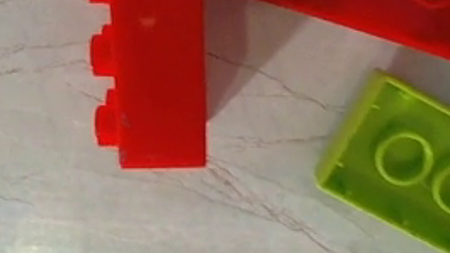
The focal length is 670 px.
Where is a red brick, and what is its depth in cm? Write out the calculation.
Location: (148, 9)
Endpoints: (108, 16), (203, 13)
Apparent size = √((203 − 108)² + (16 − 13)²) = 95 px
Actual size ≈ 1.9 cm
Depth = focal length × actual size ÷ apparent size = 670 × 1.9 ÷ 95 = 13.4 cm
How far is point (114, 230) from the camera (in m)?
0.18
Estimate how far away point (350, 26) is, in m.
0.14
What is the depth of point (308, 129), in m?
0.17
